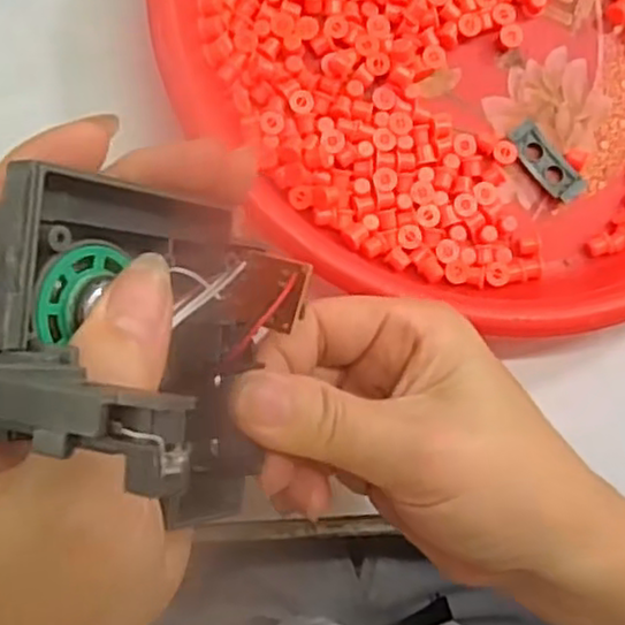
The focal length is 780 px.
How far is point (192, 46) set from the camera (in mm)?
277

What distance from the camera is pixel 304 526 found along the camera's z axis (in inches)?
11.59

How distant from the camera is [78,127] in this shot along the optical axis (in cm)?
17.1

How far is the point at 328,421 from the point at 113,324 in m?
0.066

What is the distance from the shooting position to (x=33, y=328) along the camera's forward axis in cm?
15.9

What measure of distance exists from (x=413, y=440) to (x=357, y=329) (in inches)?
1.47

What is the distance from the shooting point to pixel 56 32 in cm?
29.6

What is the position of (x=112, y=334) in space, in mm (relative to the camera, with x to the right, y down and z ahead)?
(-40, 4, 159)

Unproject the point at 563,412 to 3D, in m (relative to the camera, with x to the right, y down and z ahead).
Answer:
(0.096, 0.037, 0.298)

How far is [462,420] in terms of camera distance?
208mm

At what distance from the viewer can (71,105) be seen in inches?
11.59

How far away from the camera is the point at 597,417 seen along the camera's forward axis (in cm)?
29.9

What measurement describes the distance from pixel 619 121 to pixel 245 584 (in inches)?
10.22

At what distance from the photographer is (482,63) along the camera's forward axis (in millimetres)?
304

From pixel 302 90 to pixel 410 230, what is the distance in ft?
0.220

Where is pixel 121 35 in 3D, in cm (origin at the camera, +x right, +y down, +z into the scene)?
(-7.3, -10.8, 29.6)

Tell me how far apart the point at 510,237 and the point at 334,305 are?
10.4 cm
